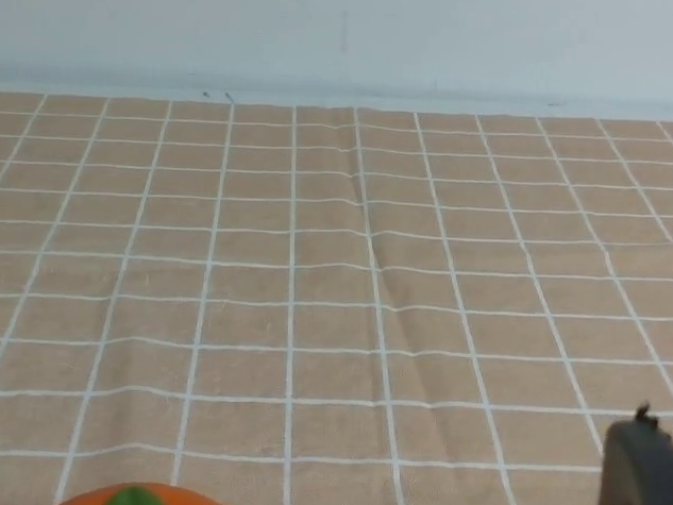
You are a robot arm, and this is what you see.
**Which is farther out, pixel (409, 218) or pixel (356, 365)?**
pixel (409, 218)

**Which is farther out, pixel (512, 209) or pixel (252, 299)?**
pixel (512, 209)

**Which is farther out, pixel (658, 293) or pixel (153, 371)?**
pixel (658, 293)

